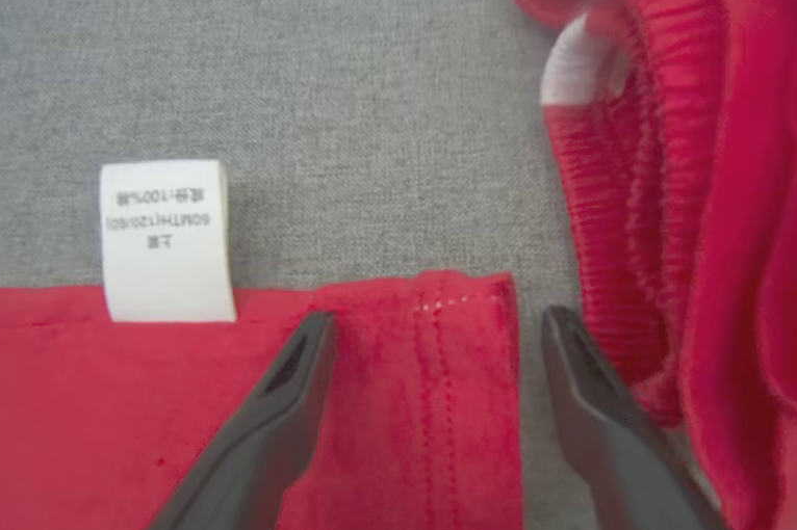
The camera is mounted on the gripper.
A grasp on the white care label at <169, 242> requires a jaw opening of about 2.8 centimeters.
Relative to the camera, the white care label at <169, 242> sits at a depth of 10.9 centimeters.
